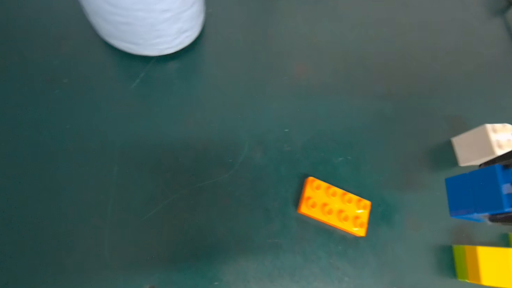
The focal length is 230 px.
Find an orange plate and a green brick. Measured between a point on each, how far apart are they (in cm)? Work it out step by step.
Orange plate: at (327, 204), depth ≈ 20.9 cm
Green brick: at (459, 250), depth ≈ 22.6 cm
Difference across the image ≈ 14.0 cm
Depth difference = 22.6 - 20.9 = 1.7 cm
Straight-line distance = √(difference across the image² + depth difference²) = √(14.0² + 1.7²) = 14.1 cm
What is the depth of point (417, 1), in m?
0.319
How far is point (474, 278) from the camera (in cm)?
21.1
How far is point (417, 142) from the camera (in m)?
0.259
